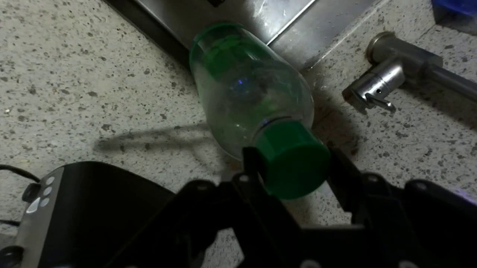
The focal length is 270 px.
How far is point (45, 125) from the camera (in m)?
0.385
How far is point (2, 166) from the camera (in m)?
0.396
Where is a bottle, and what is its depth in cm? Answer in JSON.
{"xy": [254, 89], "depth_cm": 17.9}
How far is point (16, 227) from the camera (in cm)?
47.4
